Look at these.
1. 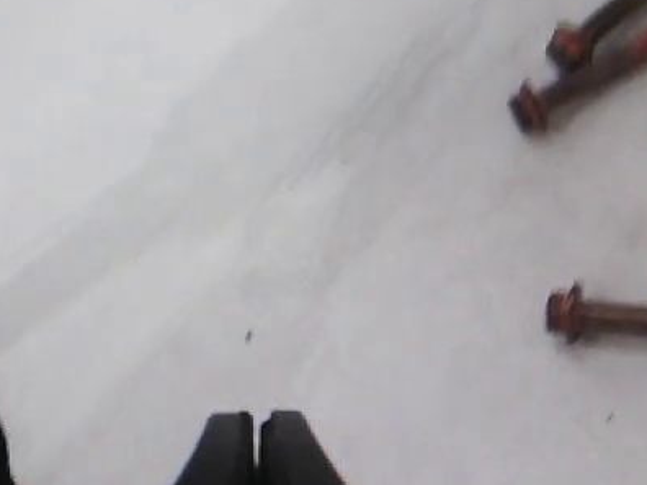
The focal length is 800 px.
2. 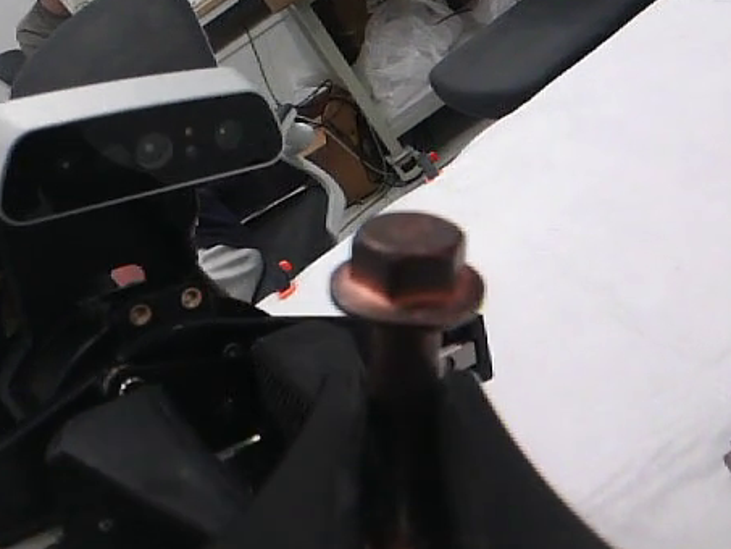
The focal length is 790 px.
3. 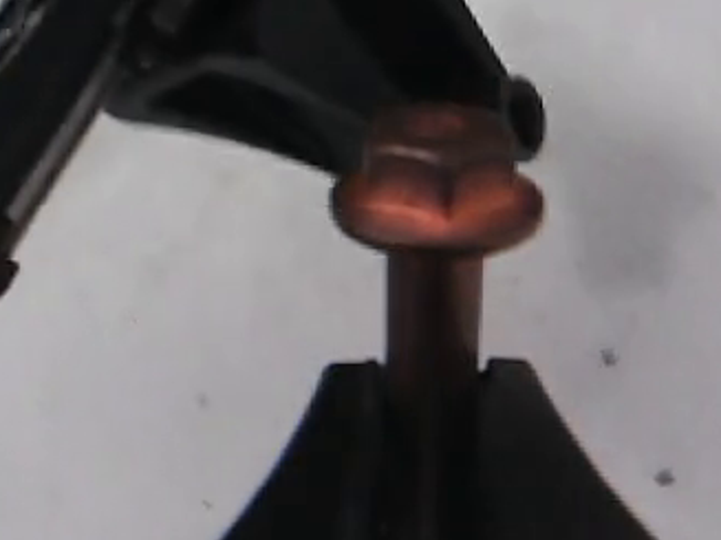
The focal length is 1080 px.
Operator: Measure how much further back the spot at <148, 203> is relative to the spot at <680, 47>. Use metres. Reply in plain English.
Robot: Around 0.05 meters, I think.
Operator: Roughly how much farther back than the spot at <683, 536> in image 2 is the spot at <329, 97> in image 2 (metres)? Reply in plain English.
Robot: The spot at <329, 97> in image 2 sits 2.08 meters further back.
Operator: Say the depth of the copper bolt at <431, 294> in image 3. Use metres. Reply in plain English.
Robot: 0.10 meters, roughly.
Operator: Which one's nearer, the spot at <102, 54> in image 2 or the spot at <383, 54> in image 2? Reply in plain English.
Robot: I'd say the spot at <102, 54> in image 2.
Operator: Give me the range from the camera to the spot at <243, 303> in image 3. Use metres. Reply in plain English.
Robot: 0.32 meters from the camera.
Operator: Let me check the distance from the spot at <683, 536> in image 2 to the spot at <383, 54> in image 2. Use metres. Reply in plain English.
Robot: Straight line: 2.25 meters.
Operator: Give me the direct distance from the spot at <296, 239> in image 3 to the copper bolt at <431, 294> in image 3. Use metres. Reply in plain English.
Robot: 0.22 meters or so.
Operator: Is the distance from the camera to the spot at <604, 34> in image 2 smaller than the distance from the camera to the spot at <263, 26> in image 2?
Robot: yes
